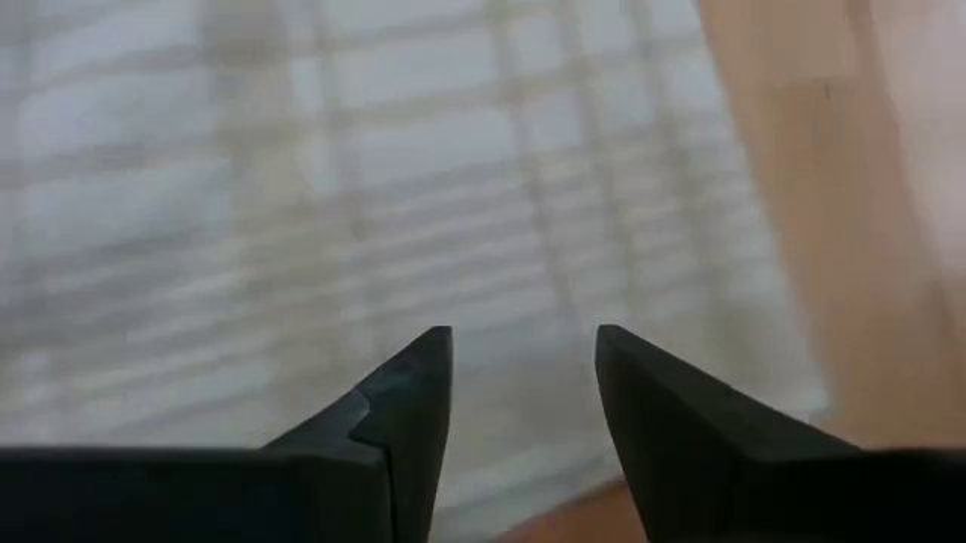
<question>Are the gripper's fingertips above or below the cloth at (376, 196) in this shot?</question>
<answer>below</answer>
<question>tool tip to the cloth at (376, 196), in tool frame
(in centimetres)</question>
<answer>left 3.8cm, up 2.9cm and forward 3.2cm</answer>
